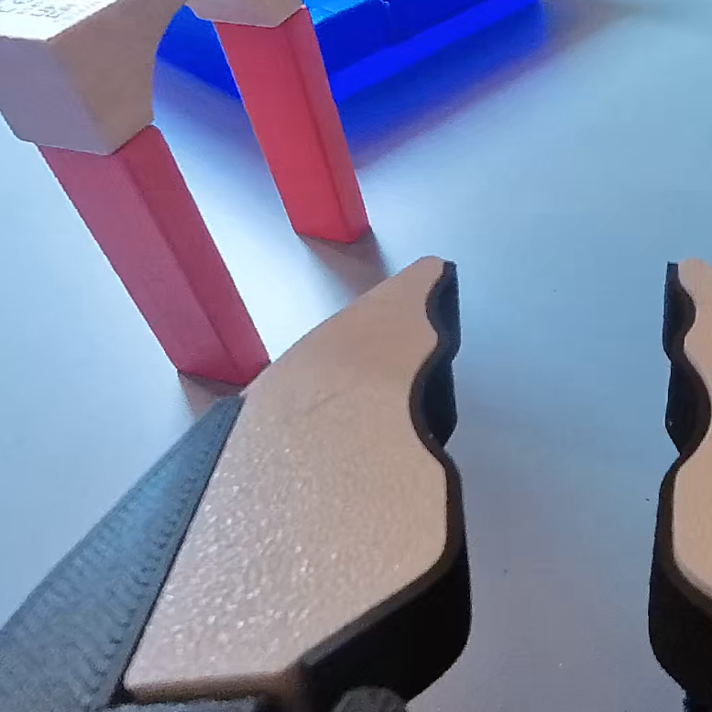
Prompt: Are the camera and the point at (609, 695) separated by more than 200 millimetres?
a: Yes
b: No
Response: b

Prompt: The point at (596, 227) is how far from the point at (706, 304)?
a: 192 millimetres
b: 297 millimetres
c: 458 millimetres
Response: a

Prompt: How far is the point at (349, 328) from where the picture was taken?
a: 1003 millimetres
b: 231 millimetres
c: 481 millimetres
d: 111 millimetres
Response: d

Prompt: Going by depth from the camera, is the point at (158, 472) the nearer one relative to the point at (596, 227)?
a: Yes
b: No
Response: a

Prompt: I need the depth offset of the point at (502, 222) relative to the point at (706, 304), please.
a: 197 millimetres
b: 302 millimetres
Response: a

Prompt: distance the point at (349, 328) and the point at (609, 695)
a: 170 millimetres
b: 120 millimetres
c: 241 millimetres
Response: b

